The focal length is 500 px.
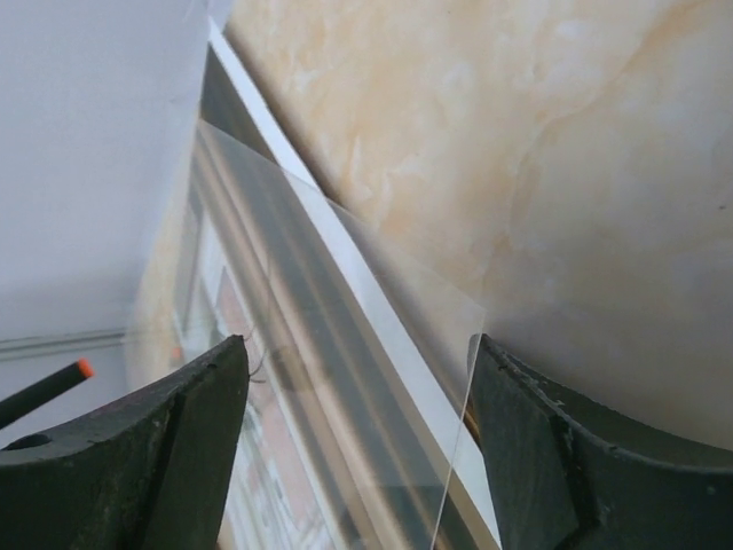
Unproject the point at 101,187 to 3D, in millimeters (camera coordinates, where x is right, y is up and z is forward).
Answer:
(-281, 93, 527)

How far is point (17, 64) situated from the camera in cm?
35.6

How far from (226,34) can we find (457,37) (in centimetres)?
22.6

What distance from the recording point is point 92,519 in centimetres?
6.3

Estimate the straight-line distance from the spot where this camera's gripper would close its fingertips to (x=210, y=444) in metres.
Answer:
0.054

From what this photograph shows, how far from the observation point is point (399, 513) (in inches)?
7.50

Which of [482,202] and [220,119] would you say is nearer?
[482,202]

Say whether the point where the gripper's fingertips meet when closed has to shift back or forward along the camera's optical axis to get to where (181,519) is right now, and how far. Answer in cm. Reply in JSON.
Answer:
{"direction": "back", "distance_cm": 5.6}

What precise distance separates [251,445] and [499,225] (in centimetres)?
26.2

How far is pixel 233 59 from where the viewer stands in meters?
0.311

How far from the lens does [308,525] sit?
26.5cm

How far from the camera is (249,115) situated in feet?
0.959

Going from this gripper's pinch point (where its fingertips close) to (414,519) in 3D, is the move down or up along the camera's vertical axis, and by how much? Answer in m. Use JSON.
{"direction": "down", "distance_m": 0.070}

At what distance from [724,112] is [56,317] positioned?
1.003 meters

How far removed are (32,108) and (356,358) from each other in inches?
14.36

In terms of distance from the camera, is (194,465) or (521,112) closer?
(194,465)

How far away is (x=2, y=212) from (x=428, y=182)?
549mm

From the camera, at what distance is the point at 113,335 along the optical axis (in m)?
1.024

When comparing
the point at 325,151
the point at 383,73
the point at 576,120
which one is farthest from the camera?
the point at 325,151

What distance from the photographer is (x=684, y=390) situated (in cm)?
10.2

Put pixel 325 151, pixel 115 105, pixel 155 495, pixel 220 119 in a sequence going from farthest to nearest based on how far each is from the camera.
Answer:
pixel 115 105, pixel 220 119, pixel 325 151, pixel 155 495

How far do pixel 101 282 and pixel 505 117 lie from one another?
2.571ft

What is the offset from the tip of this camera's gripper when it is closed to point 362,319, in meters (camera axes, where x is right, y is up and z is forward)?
(0.000, 0.003, 0.055)

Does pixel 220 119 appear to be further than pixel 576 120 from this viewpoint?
Yes

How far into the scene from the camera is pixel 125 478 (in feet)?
0.233

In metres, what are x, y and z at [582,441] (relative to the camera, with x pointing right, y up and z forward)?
(0.033, -0.025, 0.075)

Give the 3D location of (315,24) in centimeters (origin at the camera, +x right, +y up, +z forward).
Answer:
(-2.3, 11.4, 22.6)
